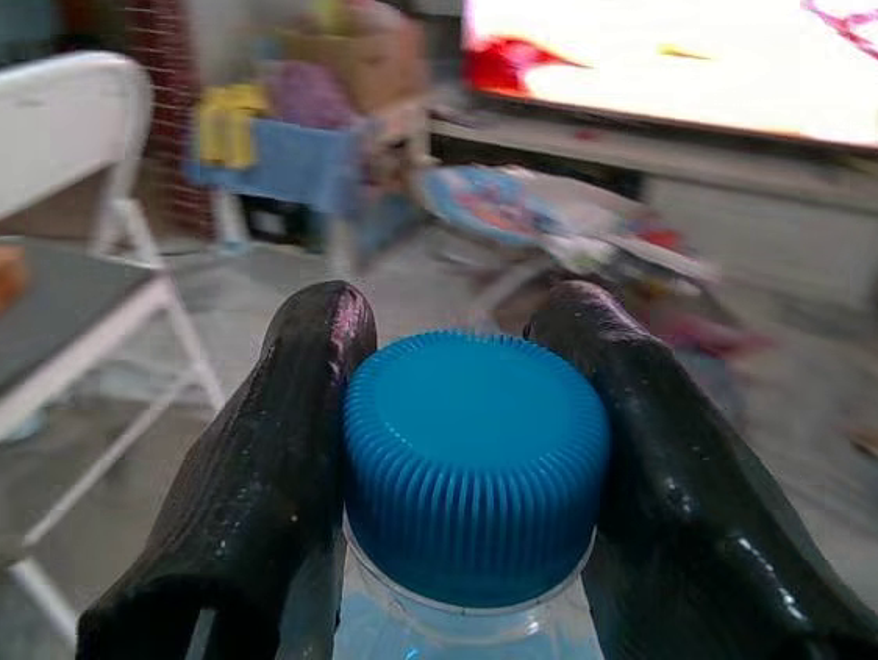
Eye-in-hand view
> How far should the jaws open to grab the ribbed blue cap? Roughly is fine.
3 cm
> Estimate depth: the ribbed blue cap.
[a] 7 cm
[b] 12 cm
[a]
